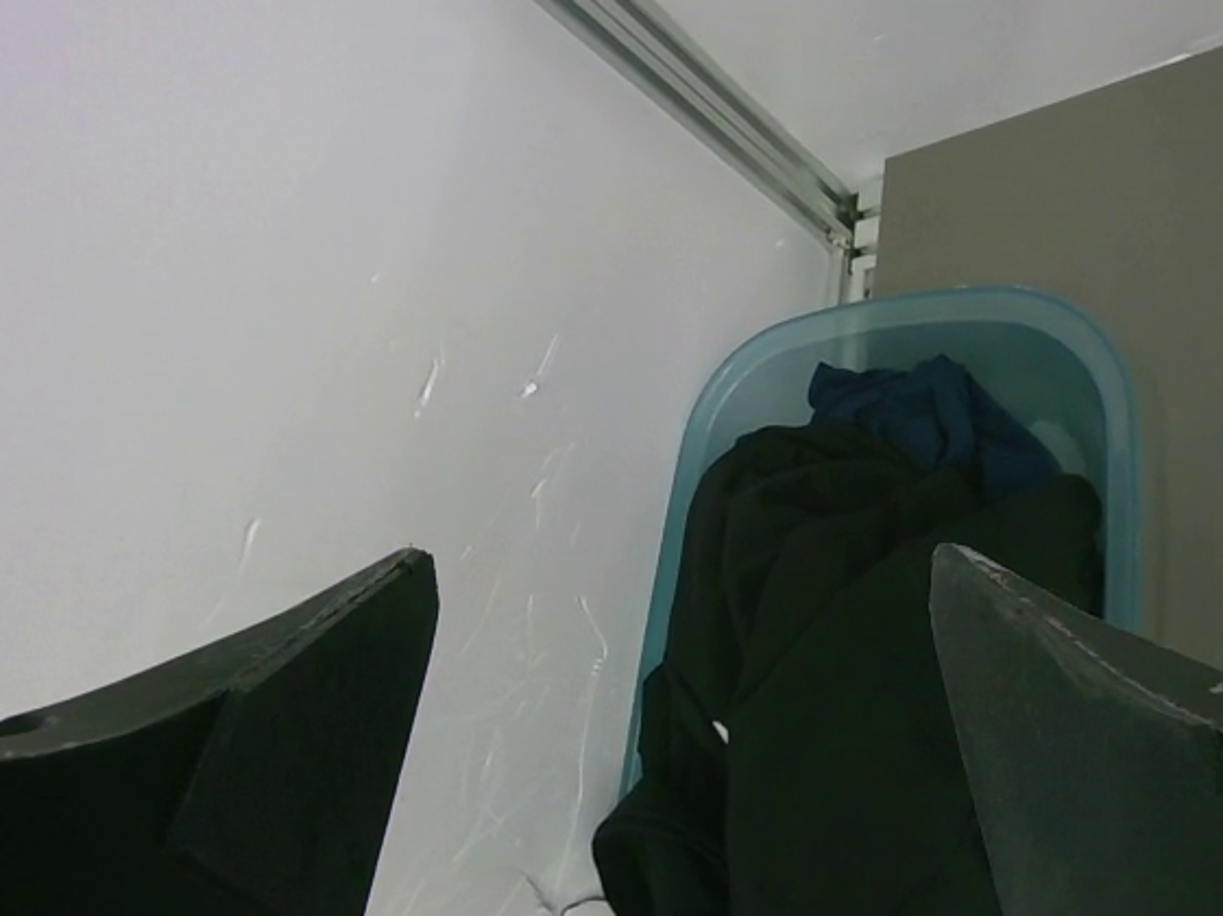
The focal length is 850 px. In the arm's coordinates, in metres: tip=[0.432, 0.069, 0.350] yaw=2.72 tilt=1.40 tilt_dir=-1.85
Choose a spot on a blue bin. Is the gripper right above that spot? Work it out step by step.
Blue bin: at (1034, 347)
Spot straight below the gripper: (1168, 764)
Gap right in the image ~ 0.000 m
Gap up in the image ~ 0.180 m
Image right, in the arm's axes = (cos(yaw), sin(yaw)) = (cos(2.72), sin(2.72)) = (-0.912, 0.409)
Image up, in the arm's axes = (-sin(yaw), cos(yaw)) = (-0.409, -0.912)
Move = gap right * image right + gap up * image up = 0.000 * (-0.912, 0.409) + 0.180 * (-0.409, -0.912) = (-0.074, -0.164) m
Target = tip + move = (0.432, 0.069) + (-0.074, -0.164) = (0.358, -0.095) m
Distance to move = sqrt((-0.074)**2 + (-0.164)**2) = 0.180 m
Lined up (within 0.02 m)? 0.180 >= 0.02, so no
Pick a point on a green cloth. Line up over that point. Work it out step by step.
Green cloth: at (809, 847)
Spot straight below the gripper: (1168, 764)
Gap right in the image ~ -0.122 m
Gap up in the image ~ -0.033 m
Image right, in the arm's axes = (cos(yaw), sin(yaw)) = (cos(2.72), sin(2.72)) = (-0.912, 0.409)
Image up, in the arm's axes = (-sin(yaw), cos(yaw)) = (-0.409, -0.912)
Move = gap right * image right + gap up * image up = -0.122 * (-0.912, 0.409) + (-0.033) * (-0.409, -0.912) = (0.125, -0.020) m
Target = tip + move = (0.432, 0.069) + (0.125, -0.020) = (0.557, 0.049) m
Distance to move = sqrt(0.125**2 + (-0.020)**2) = 0.127 m
Lined up before moving (within 0.02 m)? 0.127 >= 0.02, so no
